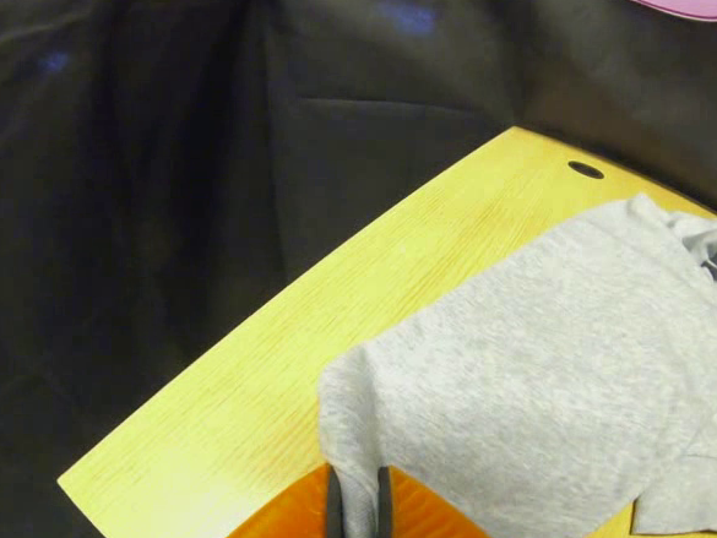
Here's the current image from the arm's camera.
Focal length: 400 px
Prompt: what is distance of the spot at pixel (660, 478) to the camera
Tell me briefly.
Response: The camera is 11.9 cm from the spot at pixel (660, 478).

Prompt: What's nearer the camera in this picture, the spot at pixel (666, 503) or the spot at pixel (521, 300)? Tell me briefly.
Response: The spot at pixel (666, 503) is nearer the lens.

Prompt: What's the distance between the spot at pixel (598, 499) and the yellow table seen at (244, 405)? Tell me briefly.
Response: That's roughly 16.6 cm.

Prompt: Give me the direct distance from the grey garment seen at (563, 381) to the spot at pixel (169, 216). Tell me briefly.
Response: Around 49.1 cm.

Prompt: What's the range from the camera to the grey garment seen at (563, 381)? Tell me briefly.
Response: It's 16.7 cm away.

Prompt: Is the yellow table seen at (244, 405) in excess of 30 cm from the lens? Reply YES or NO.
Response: NO

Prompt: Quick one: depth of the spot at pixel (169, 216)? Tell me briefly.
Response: The depth is 47.7 cm.

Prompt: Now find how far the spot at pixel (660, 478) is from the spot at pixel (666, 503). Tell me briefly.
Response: 1.6 cm

